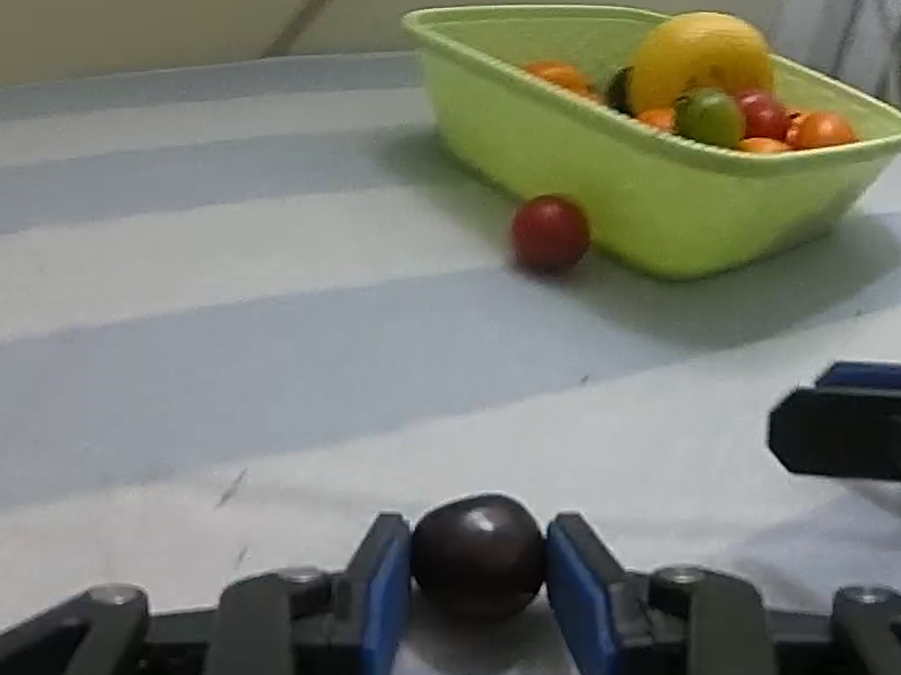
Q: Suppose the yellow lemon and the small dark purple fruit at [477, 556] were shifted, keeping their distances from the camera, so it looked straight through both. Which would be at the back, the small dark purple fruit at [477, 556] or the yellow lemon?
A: The yellow lemon
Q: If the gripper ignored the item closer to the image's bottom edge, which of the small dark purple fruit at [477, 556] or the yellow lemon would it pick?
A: The yellow lemon
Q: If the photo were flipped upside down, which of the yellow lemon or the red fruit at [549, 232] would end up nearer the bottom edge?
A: The yellow lemon
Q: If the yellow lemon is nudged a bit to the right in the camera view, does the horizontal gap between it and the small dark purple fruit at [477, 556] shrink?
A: No
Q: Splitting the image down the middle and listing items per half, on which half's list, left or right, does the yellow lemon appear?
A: Right
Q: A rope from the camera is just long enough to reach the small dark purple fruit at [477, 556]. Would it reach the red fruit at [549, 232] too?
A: No
